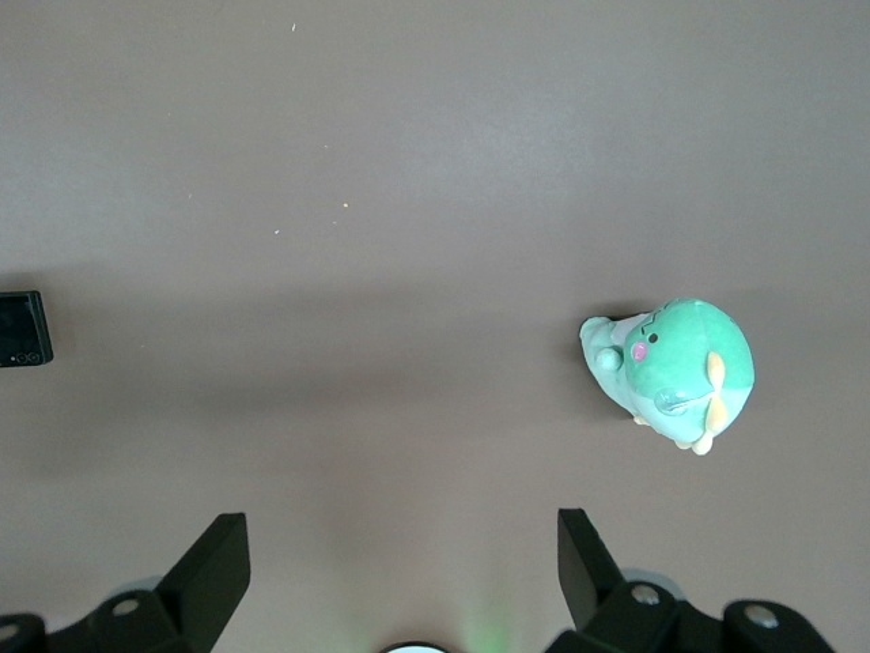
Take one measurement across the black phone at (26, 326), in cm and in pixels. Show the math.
Physical size ≈ 8.4 cm
Edges: (26, 291), (26, 365)
Size in pixels = 365 - 291 = 74 px
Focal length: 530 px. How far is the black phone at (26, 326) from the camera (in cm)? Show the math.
Depth = focal length · physical size / size in pixels = 530 · 8.4 / 74 = 60.2 cm
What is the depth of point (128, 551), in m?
0.657
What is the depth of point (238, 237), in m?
0.572
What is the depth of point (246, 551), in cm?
15.8
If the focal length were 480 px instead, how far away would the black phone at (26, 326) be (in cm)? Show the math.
Depth = focal length · physical size / size in pixels = 480 · 8.4 / 74 = 54.5 cm
